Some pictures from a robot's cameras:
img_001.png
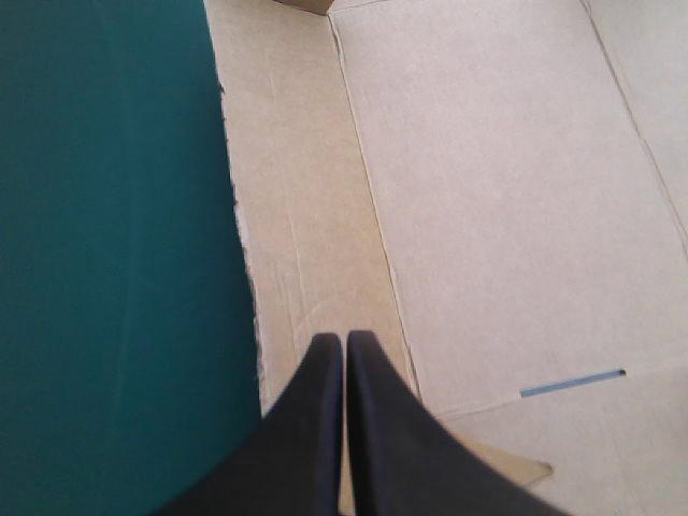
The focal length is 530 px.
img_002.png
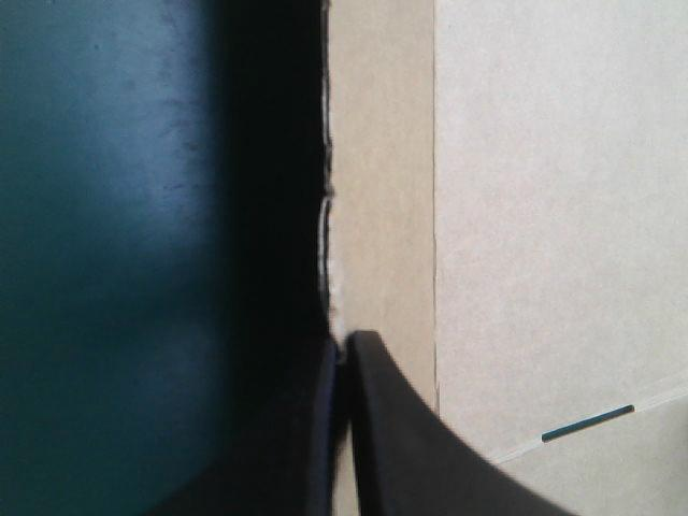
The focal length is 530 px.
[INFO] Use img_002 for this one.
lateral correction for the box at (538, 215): right
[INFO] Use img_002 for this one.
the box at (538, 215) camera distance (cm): 23.0
